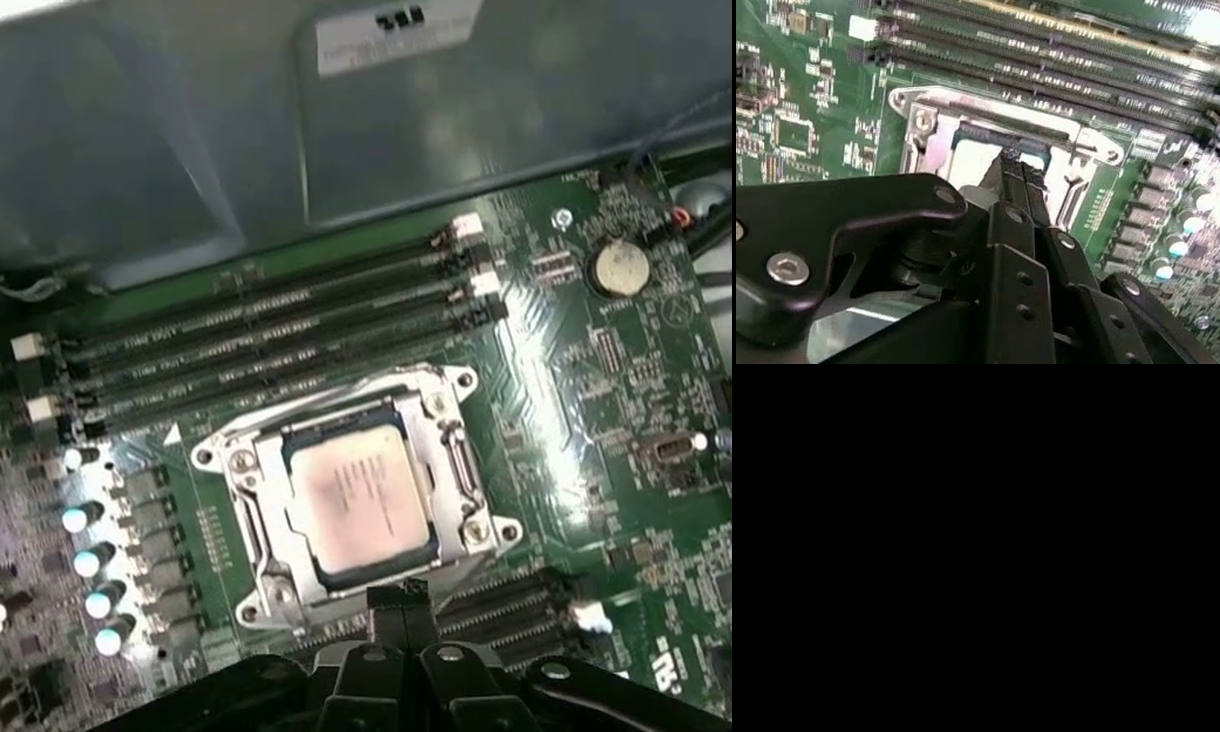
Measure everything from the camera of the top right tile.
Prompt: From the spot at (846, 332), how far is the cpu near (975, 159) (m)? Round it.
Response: 0.12 m

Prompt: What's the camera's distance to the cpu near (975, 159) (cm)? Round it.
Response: 20 cm

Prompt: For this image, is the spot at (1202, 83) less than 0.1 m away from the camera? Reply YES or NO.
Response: NO

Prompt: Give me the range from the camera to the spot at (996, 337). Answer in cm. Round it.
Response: 7 cm

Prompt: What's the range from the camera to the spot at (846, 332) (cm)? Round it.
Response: 24 cm

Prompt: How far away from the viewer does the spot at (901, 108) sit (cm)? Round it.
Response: 20 cm

